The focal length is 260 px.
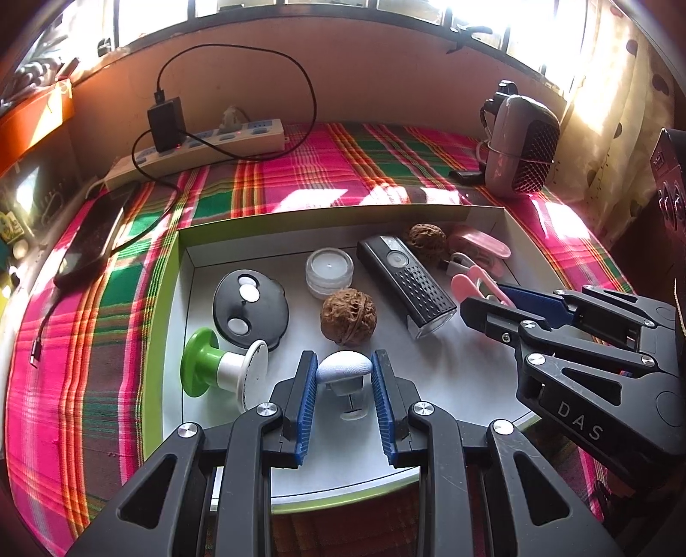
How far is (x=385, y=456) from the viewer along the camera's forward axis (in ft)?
0.34

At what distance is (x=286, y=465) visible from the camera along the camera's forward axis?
65 mm

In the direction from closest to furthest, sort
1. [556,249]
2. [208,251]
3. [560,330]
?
1. [560,330]
2. [208,251]
3. [556,249]

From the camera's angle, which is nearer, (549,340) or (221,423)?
(549,340)

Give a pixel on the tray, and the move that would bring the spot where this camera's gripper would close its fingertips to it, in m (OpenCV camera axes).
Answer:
(443, 382), offset (0.054, 0.014, -0.002)

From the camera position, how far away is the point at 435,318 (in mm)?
127

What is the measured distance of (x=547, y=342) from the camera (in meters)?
0.08

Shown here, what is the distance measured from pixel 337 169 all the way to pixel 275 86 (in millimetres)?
216

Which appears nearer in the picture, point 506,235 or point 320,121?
point 506,235

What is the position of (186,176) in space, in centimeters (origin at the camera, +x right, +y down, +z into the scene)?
(-18.2, -13.4, 24.9)

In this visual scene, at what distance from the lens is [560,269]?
0.20m

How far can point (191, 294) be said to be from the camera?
0.15 m

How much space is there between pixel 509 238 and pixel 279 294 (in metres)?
0.18

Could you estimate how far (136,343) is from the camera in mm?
125

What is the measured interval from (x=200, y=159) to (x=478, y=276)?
315mm

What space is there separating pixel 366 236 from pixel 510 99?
23.3 centimetres

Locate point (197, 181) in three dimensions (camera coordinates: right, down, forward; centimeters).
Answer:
(-15.8, -11.9, 23.9)

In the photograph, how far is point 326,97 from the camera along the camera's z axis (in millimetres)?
342
